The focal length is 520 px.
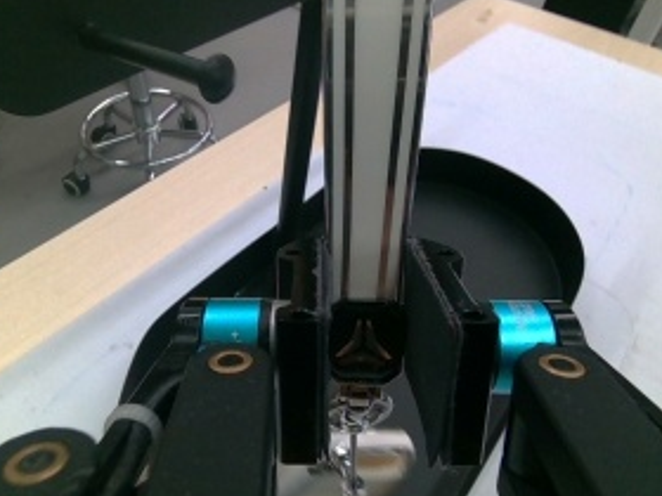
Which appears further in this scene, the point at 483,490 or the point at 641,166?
the point at 641,166

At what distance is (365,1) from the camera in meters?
0.07

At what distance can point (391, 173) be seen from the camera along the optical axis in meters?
0.09

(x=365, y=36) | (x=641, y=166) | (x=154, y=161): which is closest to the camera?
(x=365, y=36)

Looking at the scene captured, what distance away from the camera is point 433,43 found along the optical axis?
0.57 meters

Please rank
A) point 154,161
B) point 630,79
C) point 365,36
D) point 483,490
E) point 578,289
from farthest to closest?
point 154,161
point 630,79
point 578,289
point 483,490
point 365,36

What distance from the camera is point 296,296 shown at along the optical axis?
83mm

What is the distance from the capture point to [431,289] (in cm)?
8.3

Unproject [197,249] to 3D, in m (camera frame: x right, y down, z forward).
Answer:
(-0.084, 0.001, 0.319)

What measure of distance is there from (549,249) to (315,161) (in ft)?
0.56

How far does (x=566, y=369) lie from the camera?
0.225 feet

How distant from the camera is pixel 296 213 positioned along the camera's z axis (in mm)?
262

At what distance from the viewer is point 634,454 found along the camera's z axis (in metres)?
0.05

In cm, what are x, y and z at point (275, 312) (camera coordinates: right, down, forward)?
(-0.9, 1.0, 8.1)

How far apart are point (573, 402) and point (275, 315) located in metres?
0.04

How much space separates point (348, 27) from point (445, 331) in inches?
1.84

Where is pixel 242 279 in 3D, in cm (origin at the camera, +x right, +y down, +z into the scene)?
(-4.9, 1.8, 28.2)

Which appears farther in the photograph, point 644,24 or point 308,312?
point 644,24

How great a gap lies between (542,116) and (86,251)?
1.250 ft

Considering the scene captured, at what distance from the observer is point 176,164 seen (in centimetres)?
133.7

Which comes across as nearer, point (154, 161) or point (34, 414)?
point (34, 414)

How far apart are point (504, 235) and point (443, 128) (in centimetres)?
12.4

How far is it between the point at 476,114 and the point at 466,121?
0.02 m
